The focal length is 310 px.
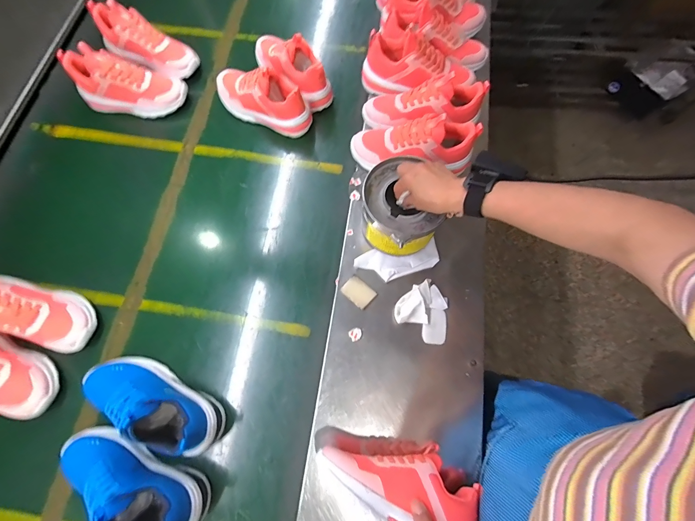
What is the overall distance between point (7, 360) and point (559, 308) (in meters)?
1.549

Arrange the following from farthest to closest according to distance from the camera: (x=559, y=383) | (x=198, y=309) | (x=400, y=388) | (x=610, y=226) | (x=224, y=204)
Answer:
(x=559, y=383)
(x=224, y=204)
(x=198, y=309)
(x=400, y=388)
(x=610, y=226)

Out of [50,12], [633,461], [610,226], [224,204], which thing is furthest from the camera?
[50,12]

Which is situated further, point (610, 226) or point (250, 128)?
point (250, 128)

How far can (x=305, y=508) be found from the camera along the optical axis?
450 mm

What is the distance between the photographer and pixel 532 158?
147.4cm

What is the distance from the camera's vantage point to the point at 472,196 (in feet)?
1.253

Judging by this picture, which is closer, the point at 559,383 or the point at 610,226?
the point at 610,226

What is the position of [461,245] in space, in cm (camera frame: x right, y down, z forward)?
(20.9, -2.7, 56.2)

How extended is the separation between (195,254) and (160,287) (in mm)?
86

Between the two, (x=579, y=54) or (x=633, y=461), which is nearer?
(x=633, y=461)

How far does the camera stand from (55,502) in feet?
1.577

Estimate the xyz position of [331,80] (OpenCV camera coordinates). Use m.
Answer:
(-0.038, -0.428, 0.724)

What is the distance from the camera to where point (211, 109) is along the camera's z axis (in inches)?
27.31

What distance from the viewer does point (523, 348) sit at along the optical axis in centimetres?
117.7

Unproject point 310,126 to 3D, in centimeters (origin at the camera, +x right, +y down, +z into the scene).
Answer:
(-8.3, -29.9, 67.9)

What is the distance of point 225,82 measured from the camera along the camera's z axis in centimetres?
66.9

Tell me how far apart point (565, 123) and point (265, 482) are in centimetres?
185.4

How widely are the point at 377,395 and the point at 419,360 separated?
0.305 feet

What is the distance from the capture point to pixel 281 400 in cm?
52.4

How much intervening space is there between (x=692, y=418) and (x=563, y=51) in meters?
1.573

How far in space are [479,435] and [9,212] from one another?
1.037m

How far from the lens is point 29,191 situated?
2.231ft
